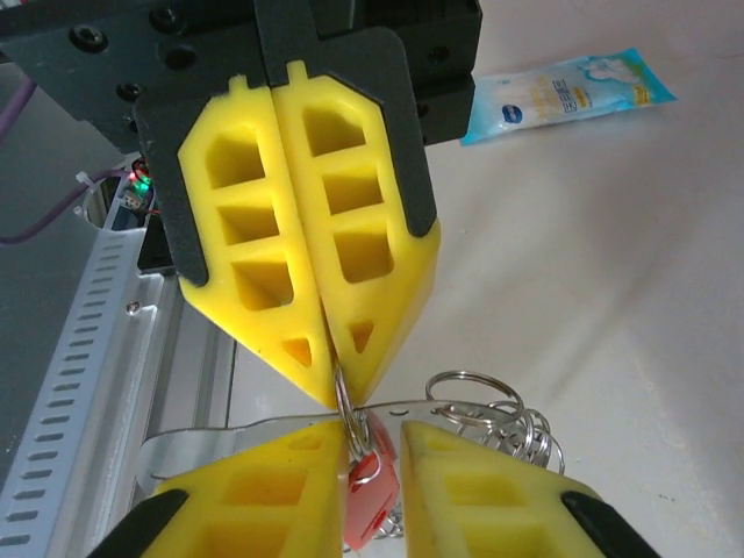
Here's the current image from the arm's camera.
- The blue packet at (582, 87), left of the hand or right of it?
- Right.
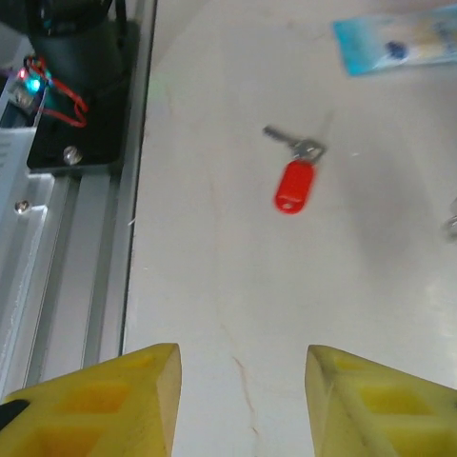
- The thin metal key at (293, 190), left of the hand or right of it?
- Right.
